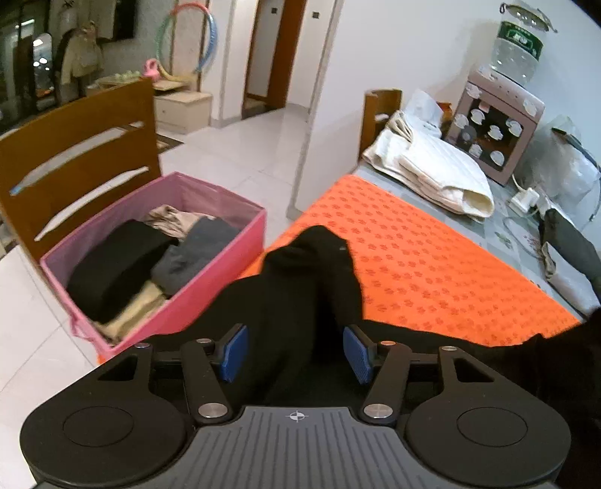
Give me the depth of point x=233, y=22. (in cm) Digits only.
187.5

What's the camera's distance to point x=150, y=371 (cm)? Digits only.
7.3

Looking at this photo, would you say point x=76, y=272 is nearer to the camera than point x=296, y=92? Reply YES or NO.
YES

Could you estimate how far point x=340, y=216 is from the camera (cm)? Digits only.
40.0

